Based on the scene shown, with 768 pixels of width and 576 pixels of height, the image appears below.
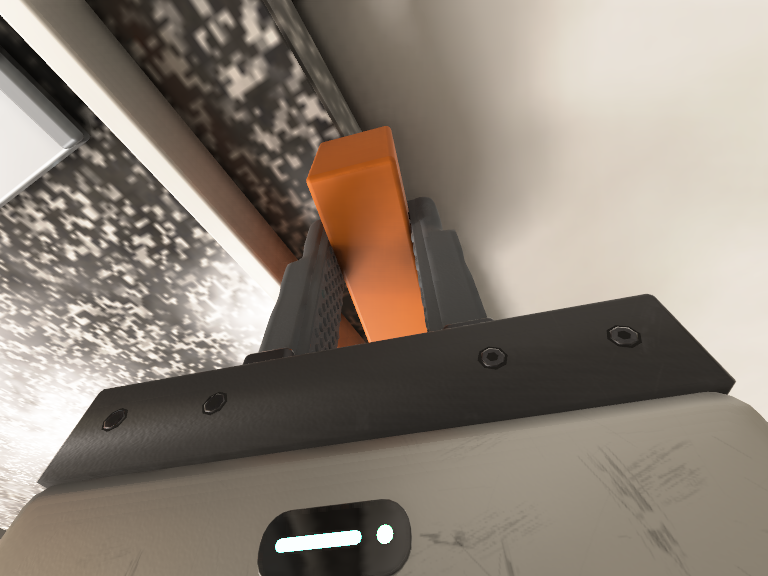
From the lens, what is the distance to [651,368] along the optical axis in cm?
5.2

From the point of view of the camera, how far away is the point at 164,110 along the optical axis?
145 millimetres

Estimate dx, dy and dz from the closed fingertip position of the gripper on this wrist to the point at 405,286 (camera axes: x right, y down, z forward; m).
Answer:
(0.012, 0.024, -0.008)

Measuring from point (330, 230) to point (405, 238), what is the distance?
2.7cm

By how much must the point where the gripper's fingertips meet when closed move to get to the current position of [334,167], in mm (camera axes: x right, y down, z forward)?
(-13, -15, -34)

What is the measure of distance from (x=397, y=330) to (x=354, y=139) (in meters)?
0.080

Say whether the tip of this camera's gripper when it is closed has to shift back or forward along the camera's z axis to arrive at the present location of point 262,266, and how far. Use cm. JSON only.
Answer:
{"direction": "forward", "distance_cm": 2.0}

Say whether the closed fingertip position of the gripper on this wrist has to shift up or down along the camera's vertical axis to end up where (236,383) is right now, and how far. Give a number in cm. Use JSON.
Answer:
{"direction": "down", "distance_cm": 4.3}

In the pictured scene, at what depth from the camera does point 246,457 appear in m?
0.057

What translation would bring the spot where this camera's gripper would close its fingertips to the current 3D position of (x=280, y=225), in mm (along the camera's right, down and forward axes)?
(-50, -7, 33)

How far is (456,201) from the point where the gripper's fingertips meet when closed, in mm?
77

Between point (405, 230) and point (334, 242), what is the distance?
2.6cm

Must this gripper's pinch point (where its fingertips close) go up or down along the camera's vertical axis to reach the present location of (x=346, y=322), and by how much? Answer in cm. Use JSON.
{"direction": "down", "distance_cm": 4.6}

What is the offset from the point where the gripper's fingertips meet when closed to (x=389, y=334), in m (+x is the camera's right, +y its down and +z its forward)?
(0.006, 0.045, 0.009)

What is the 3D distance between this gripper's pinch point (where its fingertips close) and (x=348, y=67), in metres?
0.081

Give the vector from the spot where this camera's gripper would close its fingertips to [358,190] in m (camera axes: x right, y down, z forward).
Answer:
(-0.005, -0.007, -0.033)

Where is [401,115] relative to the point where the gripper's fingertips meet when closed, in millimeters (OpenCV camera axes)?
(12, -62, 28)

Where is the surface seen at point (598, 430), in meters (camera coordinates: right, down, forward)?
(0.028, 0.018, 0.046)

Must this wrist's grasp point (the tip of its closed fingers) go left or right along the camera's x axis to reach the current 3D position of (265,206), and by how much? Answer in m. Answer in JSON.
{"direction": "left", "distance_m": 0.055}

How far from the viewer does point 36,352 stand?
269 millimetres
